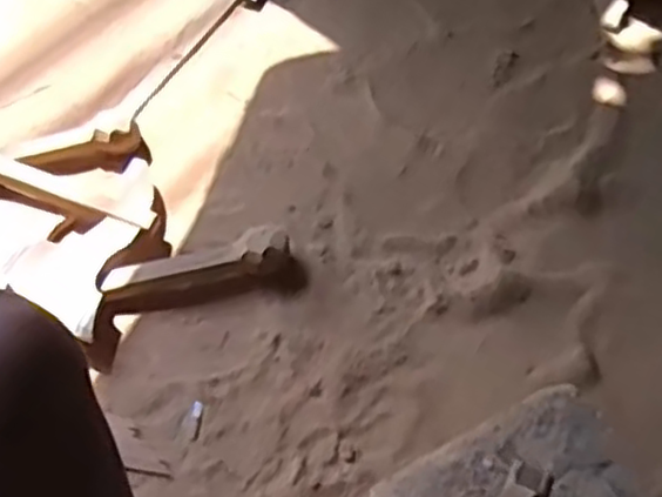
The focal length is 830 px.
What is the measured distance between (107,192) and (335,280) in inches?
11.81

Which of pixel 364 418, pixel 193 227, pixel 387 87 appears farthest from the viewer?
pixel 387 87

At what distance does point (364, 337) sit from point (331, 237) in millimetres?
133

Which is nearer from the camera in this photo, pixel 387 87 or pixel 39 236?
pixel 39 236

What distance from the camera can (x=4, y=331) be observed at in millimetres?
412

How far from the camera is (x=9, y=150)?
1024 mm

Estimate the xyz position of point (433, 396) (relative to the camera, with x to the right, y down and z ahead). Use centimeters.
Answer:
(10.6, 15.6, 90.9)

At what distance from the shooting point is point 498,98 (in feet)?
3.682

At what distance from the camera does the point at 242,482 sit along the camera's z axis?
846 mm

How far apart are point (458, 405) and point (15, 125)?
66.0 centimetres

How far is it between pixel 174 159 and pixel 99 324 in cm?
24.0

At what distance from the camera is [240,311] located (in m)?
0.948

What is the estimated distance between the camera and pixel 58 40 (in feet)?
3.771

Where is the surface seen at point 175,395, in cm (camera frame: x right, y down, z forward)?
(-17.1, 15.9, 89.7)

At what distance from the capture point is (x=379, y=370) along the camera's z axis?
92.3 cm

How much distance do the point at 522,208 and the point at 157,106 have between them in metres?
0.483

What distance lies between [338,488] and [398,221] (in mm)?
331

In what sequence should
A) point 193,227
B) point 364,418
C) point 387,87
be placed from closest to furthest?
point 364,418, point 193,227, point 387,87

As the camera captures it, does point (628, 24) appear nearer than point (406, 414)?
No

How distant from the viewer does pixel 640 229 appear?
1018 mm

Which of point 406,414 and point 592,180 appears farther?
point 592,180

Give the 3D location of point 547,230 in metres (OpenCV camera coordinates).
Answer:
(0.253, -0.022, 1.024)

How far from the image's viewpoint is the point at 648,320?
95.9 cm
